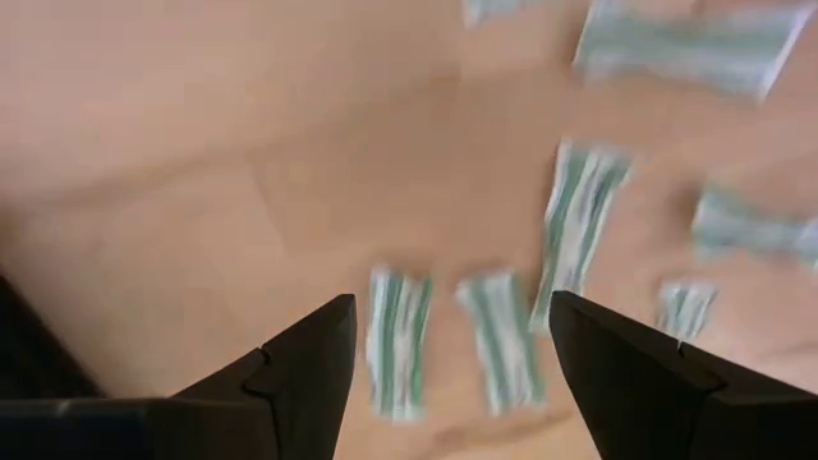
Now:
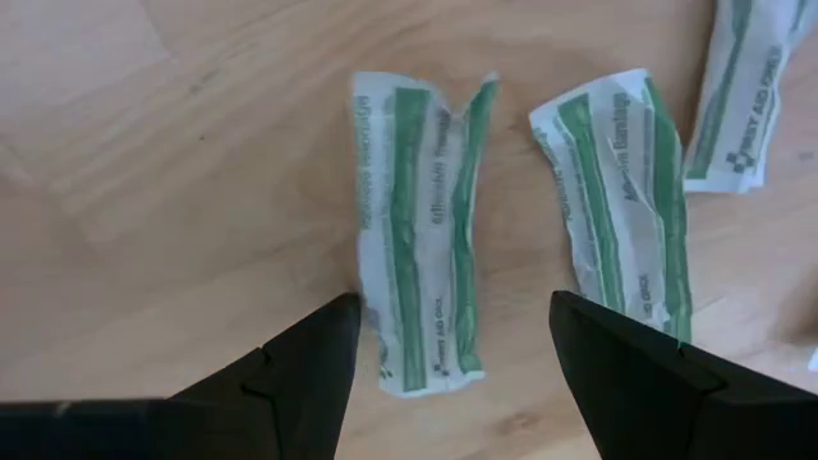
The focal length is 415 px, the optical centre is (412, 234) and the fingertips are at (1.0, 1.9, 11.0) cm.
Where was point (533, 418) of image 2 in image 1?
[457, 434]
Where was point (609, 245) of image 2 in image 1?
[497, 347]
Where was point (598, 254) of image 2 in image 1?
[492, 352]
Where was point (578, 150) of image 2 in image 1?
[480, 304]
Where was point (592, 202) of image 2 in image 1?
[487, 326]
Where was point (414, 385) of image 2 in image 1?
[386, 409]
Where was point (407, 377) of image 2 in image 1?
[383, 405]
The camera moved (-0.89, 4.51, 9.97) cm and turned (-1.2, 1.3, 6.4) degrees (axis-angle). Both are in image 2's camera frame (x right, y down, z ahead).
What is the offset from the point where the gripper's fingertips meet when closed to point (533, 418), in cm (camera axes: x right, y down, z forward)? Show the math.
Same point in image 1: (457, 434)
Lens distortion: small
With the camera's turn undone = (457, 434) rotated by (1.2, -1.3, -6.4) degrees = (468, 417)
Disparity in x = 468 - 533 = -65 px
Pixels from centre = 468 - 412 = 56 px
Depth = (focal length * move right - pixels from centre * move ahead) / disparity = (415 * (-0.89) - 56 * 9.97) / (-65) = (-369.35 - 558.32) / (-65) = -927.67 / (-65) = 14.3 cm
Right of the camera = (x - centre x) * depth / focal length = (533 - 412) * 14.3 / 415 = 4.2 cm
Down from the camera = (y - centre y) * depth / focal length = (418 - 234) * 14.3 / 415 = 6.3 cm
Offset = (right, down, depth) - fingertips = (4.2, 6.3, 14.3) - (1.0, 1.9, 11.0) = (3.2, 4.4, 3.3) cm
If I closed now, would that point be between the fingertips? no
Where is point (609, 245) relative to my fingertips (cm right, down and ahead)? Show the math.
Same point in image 1: (497, 347)
Lens distortion: small
With the camera's turn undone = (497, 347) rotated by (1.2, -1.3, -6.4) degrees = (498, 328)
Disparity in x = 498 - 609 = -111 px
Pixels from centre = 498 - 412 = 86 px
Depth = (focal length * move right - pixels from centre * move ahead) / disparity = (415 * (-0.89) - 86 * 9.97) / (-111) = (-369.35 - 857.42) / (-111) = -1226.77 / (-111) = 11.1 cm
Right of the camera = (x - centre x) * depth / focal length = (609 - 412) * 11.1 / 415 = 5.3 cm
Down from the camera = (y - centre y) * depth / focal length = (245 - 234) * 11.1 / 415 = 0.3 cm
Offset = (right, down, depth) - fingertips = (5.3, 0.3, 11.1) - (1.0, 1.9, 11.0) = (4.3, -1.6, 0.1) cm
If I closed now, would that point be between the fingertips? maybe
